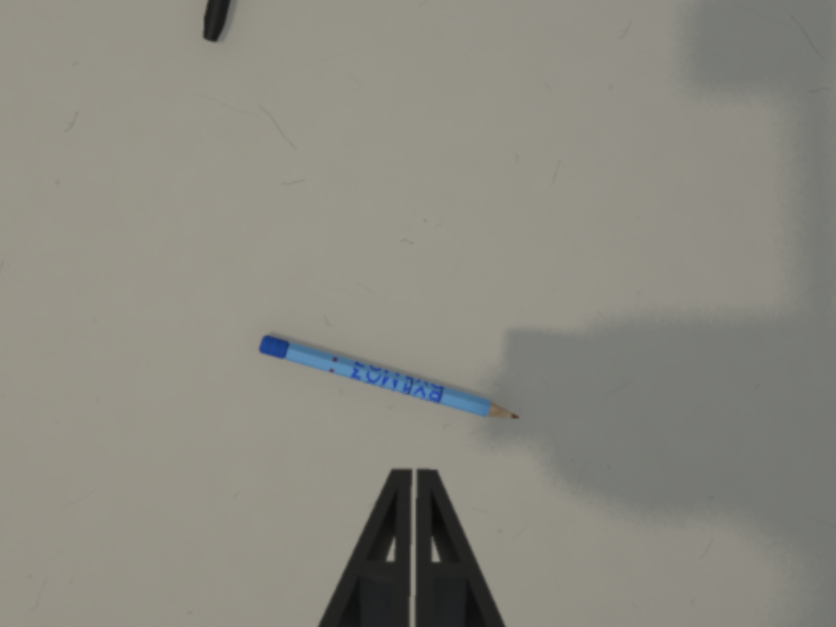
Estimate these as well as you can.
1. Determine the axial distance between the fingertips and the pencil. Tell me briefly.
8.2 centimeters along the approach axis.
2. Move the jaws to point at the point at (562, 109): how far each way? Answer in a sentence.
It needs 5.8 centimeters right and 7.6 centimeters up.
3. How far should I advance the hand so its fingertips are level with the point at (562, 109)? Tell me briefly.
12.5 centimeters forward.
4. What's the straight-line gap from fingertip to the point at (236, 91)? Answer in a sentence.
Distance is 15.8 centimeters.
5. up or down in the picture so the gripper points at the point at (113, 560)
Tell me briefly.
Down, in the camera frame.
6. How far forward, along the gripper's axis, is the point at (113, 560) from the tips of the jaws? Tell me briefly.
Around 6.0 centimeters to go.
